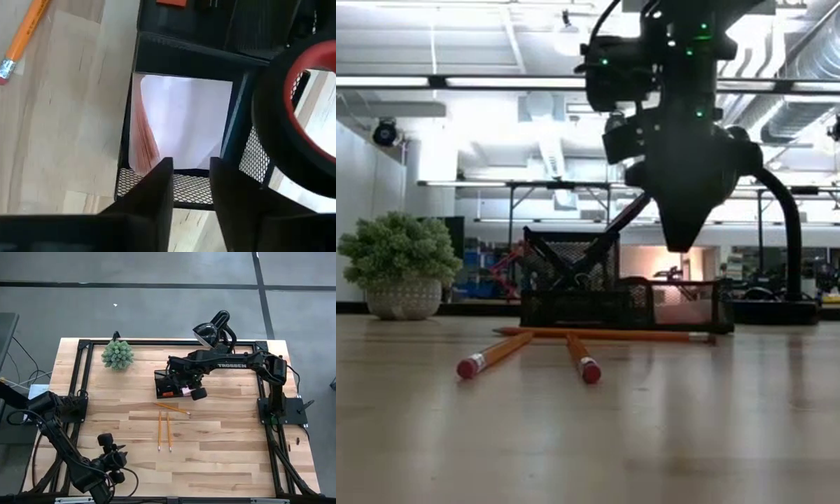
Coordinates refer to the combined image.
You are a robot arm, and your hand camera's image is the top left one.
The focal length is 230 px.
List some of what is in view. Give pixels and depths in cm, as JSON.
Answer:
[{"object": "red scissors handle", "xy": [326, 105], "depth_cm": 19.9}]

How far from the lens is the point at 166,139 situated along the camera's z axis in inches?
6.61

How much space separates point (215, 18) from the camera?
158 mm

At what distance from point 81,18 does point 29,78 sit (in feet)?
0.186

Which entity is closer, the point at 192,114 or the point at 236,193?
the point at 236,193

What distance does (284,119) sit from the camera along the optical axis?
4.8cm

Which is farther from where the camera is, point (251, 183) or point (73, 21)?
point (73, 21)

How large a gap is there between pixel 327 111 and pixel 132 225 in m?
0.225

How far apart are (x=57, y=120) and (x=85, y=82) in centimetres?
3.7

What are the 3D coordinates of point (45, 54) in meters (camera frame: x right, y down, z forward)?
(-0.085, -0.050, 0.159)

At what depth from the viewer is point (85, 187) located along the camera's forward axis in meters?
0.197

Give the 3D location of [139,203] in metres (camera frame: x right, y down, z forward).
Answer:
(-0.008, 0.021, 0.063)

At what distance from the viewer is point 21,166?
18.3 centimetres

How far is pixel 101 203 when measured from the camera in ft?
0.670

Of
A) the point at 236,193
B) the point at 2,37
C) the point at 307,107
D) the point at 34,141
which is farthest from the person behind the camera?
the point at 307,107

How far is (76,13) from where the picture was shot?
0.153 m

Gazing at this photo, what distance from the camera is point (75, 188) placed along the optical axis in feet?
0.642

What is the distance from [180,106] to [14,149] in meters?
0.133
